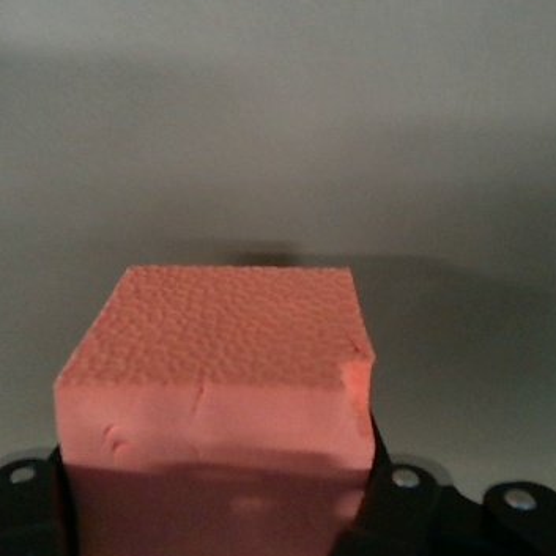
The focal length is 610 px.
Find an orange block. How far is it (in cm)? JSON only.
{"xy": [213, 389], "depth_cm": 11.4}
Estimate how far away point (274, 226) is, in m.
0.200
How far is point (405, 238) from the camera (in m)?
0.201
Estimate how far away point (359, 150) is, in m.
0.191
